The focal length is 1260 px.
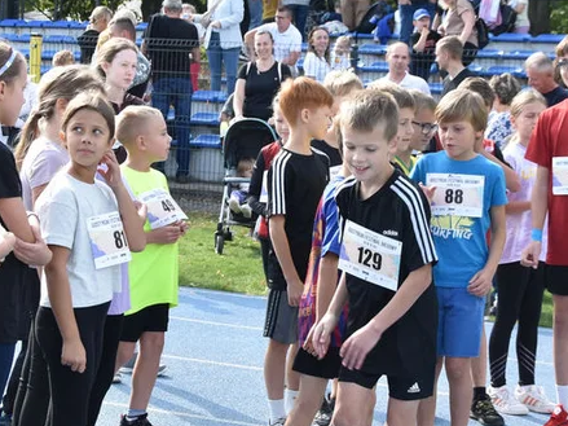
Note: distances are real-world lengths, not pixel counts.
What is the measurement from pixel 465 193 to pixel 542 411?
2019 millimetres

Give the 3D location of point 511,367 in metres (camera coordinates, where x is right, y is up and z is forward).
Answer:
(1.61, -1.09, 8.97)

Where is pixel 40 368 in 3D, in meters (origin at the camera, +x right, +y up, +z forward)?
(-0.97, -0.62, 5.01)

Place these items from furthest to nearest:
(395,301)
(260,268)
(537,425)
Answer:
(260,268) → (537,425) → (395,301)

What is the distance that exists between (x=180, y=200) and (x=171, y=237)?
32.0 feet

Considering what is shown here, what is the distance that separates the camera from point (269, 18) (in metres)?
18.4

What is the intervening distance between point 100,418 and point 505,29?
12.3 meters

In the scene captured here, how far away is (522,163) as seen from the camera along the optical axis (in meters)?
7.73

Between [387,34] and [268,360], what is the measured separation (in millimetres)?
11044

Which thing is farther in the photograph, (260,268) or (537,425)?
(260,268)

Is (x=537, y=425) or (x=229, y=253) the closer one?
(x=537, y=425)

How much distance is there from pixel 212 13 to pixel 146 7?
523 inches

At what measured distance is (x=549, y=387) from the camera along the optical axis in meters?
8.31

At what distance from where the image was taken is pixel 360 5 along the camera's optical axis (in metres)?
18.0

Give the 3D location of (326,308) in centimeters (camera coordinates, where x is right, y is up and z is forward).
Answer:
(18, -40, 522)

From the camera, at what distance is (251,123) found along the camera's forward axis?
1177cm

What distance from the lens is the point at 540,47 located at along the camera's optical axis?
56.1ft

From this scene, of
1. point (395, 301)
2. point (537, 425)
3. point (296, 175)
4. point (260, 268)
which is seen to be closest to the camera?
point (395, 301)

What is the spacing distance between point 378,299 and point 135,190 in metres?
1.47

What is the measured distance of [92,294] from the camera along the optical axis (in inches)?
192

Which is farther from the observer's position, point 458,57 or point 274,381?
point 458,57

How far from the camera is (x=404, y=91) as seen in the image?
624 centimetres

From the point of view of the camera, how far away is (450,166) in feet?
20.6
